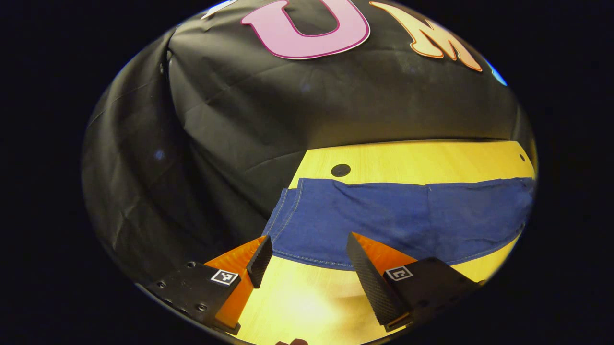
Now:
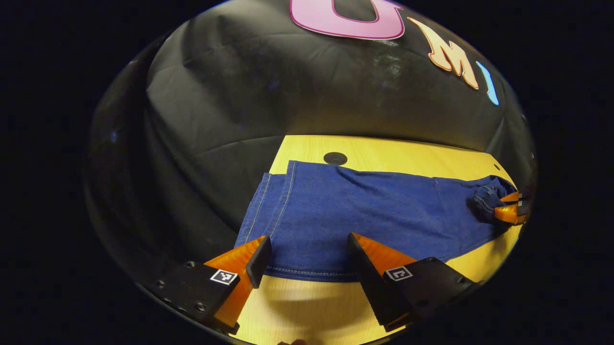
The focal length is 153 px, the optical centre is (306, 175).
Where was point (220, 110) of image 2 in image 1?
[250, 137]
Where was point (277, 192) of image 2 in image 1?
[291, 202]
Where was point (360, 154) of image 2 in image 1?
[364, 163]
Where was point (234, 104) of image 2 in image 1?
[258, 132]
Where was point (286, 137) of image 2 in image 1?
[307, 152]
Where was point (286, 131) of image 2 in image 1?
[306, 146]
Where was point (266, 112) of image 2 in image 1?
[285, 136]
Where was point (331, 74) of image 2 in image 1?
[324, 95]
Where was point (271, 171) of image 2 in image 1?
[289, 186]
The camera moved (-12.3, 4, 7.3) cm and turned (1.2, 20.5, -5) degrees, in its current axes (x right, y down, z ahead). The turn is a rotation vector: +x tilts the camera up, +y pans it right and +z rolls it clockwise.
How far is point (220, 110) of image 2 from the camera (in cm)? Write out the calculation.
Match in image 1: (250, 137)
Lens distortion: too large to triangulate
Depth ≈ 36.3 cm
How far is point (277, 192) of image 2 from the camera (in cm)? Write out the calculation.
Match in image 1: (291, 202)
Lens distortion: small
With the camera's turn undone = (291, 202) rotated by (-1.2, -20.5, 5) degrees = (228, 204)
Disparity in x = 228 - 277 = -49 px
Pixels from centre = 228 - 306 = -78 px
Depth = (focal length × move right - pixels from centre × move ahead) / disparity = (153 × (-12.3) - (-78) × 7.3) / (-49) = (-1881.9 - (-569.4)) / (-49) = -1312.5 / (-49) = 26.8 cm
